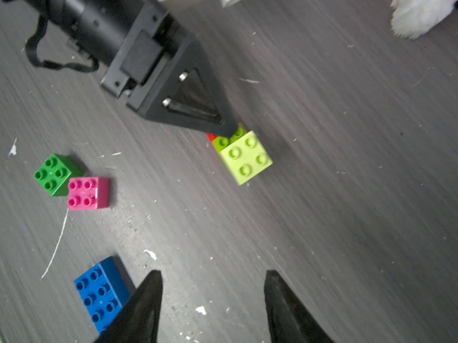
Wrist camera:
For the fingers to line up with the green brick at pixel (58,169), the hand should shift 0.173 m left.
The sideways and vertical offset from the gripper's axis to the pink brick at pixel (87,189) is 0.138 m left and 0.026 m down.
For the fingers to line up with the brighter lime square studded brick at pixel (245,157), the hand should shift 0.019 m right.
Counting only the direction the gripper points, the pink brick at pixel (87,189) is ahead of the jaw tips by 0.112 m.
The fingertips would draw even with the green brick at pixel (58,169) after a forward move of 0.124 m.
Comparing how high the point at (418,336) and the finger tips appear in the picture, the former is lower.
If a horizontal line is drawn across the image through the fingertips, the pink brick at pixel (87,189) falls above it.
